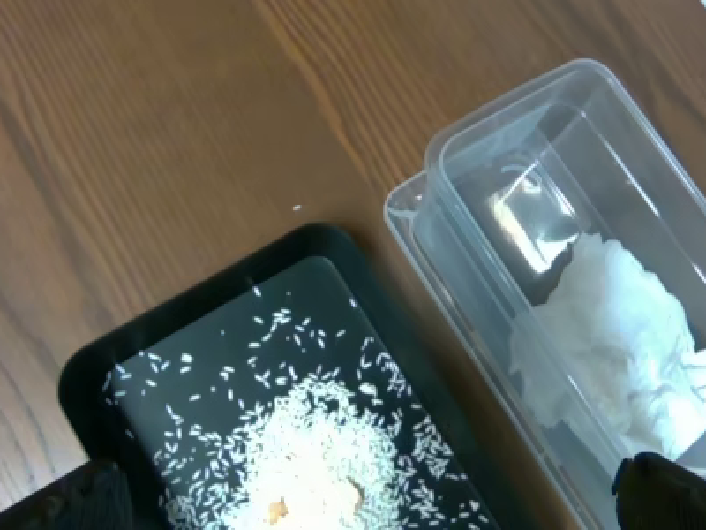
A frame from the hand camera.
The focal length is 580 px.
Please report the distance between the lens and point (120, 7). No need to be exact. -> Its depth is about 0.42 metres.
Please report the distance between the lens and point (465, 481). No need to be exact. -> Its depth is about 0.37 metres.
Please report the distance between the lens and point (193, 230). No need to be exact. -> Its depth is about 0.39 metres.
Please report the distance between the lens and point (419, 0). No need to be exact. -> Its depth is about 0.46 metres.
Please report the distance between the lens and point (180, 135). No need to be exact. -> Its depth is about 0.41 metres.
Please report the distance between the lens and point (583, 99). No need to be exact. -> Its depth is about 0.36 metres.
